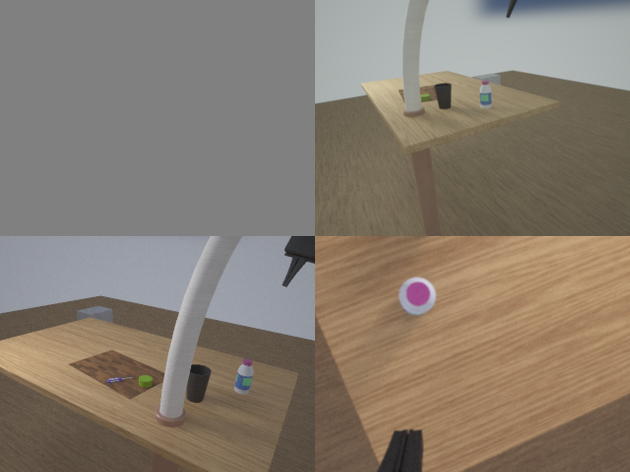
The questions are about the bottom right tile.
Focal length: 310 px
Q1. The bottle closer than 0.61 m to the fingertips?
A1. yes

